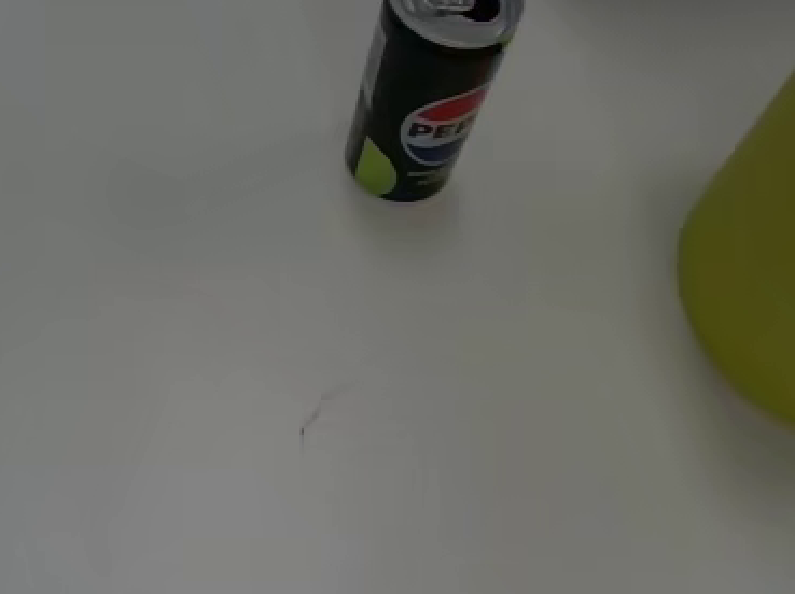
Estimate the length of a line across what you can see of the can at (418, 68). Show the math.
True span ≈ 4.8 cm
Edge pixels: (369, 55), (487, 88)
Span in pixels = sqrt((487 - 369)^2 + (88 - 55)^2) = 123 px
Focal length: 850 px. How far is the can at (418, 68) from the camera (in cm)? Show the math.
Distance from the camera = focal length * true span / span in pixels = 850 * 4.8 / 123 = 33.2 cm
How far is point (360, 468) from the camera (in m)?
0.35
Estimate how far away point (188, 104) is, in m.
0.40
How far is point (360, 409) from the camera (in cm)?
35.5
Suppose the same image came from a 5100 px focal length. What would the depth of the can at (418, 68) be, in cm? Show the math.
Distance from the camera = focal length * true span / span in pixels = 5100 * 4.8 / 123 = 199.0 cm
